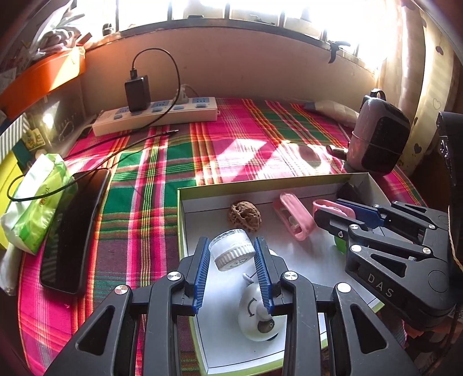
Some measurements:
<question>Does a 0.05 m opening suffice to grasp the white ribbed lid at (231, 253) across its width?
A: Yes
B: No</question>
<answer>A</answer>
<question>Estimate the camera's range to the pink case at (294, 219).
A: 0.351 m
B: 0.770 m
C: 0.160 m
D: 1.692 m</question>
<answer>C</answer>
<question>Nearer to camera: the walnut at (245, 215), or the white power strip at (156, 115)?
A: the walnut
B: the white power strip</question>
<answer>A</answer>
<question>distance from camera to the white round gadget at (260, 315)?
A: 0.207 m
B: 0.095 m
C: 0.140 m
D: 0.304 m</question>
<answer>B</answer>
